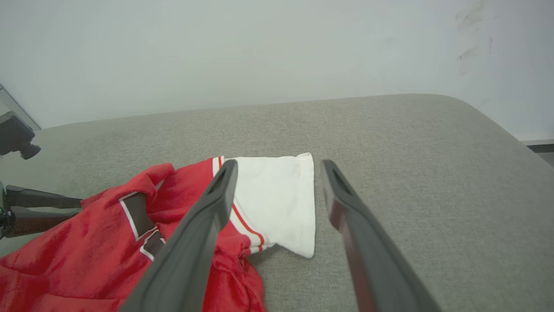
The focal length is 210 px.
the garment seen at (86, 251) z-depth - 6.8 inches
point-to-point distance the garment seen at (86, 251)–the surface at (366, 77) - 25.2 inches
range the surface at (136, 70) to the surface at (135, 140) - 12.7 inches
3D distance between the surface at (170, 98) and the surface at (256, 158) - 19.1 inches
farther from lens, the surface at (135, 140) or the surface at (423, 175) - The surface at (135, 140)
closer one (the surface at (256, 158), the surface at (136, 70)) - The surface at (256, 158)
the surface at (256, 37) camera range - 20.5 inches
